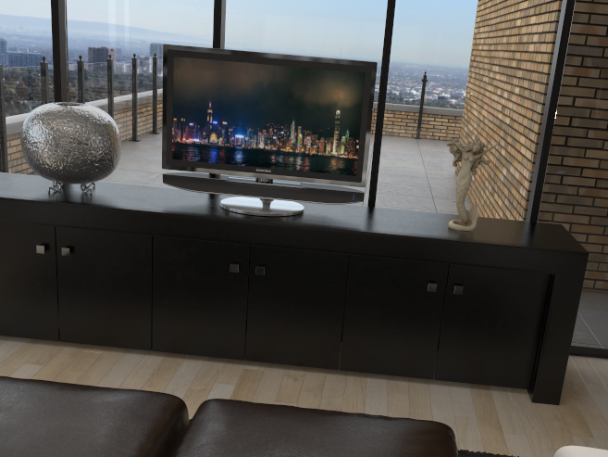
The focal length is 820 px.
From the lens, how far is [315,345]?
12.8 ft

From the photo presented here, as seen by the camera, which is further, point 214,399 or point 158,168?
point 158,168

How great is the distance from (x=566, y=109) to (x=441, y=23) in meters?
0.77

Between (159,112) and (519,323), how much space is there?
7.10ft

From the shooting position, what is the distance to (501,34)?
422 cm

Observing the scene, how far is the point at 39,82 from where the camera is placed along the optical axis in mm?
4499

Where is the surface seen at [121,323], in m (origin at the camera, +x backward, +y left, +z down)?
(-3.98, 0.89, 0.46)

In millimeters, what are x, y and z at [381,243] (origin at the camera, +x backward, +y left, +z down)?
(-3682, -348, 68)

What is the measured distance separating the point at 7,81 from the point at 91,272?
1.25 m

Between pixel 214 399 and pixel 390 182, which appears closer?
pixel 214 399

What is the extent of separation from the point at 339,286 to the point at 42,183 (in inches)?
63.6

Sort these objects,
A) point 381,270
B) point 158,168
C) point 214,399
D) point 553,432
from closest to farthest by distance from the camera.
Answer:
point 214,399, point 553,432, point 381,270, point 158,168

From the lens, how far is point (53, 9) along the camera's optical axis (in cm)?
436

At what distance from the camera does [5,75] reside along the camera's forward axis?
4.51 metres

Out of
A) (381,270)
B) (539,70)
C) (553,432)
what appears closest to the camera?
(553,432)

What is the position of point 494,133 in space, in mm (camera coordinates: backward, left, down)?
(-4311, -985, -485)

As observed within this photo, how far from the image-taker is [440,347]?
384 centimetres

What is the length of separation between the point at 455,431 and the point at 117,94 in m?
2.49

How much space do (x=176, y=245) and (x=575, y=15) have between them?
7.36 feet

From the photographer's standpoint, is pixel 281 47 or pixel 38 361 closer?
pixel 38 361

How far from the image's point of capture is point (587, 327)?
4467 mm

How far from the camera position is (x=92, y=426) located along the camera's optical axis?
2.21 m

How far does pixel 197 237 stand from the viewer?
3762 millimetres
